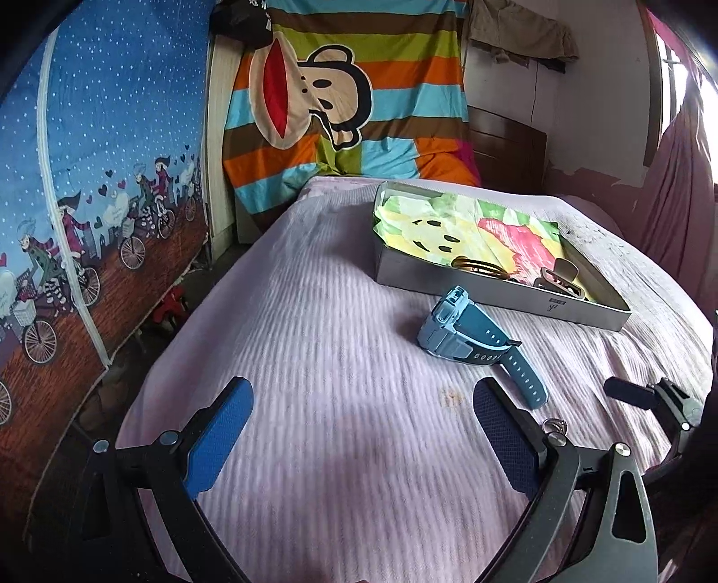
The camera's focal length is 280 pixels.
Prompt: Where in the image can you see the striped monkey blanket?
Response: x=341, y=98

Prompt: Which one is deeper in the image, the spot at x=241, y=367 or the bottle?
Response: The camera can't see the bottle from here.

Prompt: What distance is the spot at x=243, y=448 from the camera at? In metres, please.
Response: about 0.106 meters

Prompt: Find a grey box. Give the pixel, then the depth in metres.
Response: x=494, y=296, 0.232 meters

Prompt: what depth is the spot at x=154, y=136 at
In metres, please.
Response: about 0.512 meters

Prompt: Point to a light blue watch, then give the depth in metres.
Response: x=467, y=341, 0.171 meters

